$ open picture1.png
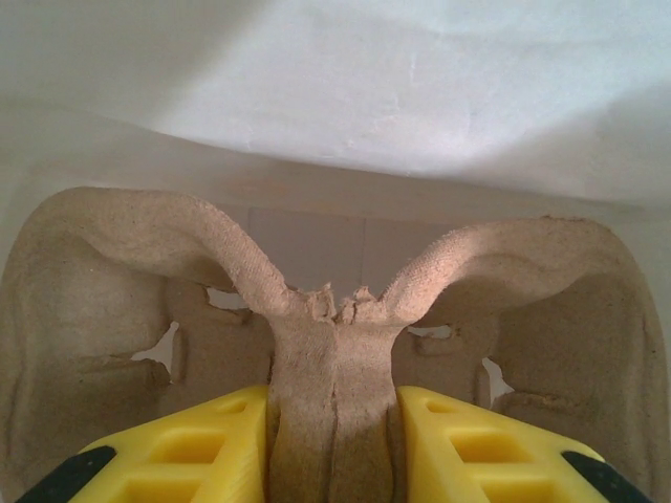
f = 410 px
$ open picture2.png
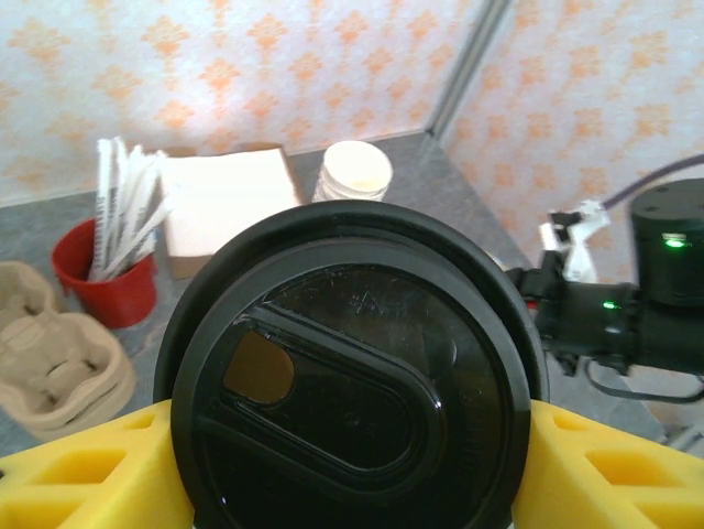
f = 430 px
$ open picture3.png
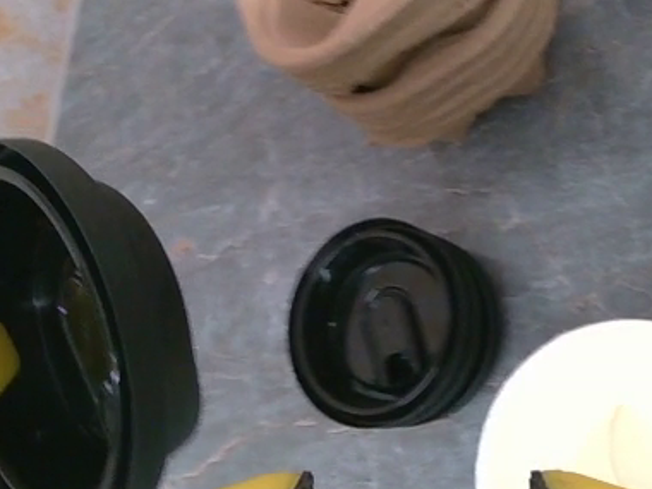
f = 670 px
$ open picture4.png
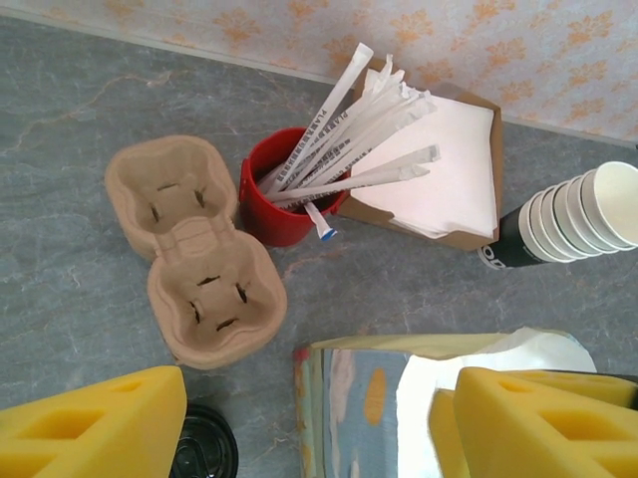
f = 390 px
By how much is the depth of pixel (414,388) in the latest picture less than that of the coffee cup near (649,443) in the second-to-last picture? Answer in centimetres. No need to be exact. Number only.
7
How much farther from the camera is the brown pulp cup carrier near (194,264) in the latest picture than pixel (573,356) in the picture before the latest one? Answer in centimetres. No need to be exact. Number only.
15
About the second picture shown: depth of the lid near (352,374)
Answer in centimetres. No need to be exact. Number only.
9
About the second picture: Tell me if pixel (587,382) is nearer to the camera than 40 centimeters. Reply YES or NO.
NO
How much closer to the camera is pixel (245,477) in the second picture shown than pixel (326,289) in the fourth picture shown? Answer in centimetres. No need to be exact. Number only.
39
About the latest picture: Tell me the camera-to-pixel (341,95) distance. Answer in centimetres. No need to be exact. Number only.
36
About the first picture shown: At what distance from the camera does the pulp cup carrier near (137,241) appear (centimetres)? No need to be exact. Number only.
9
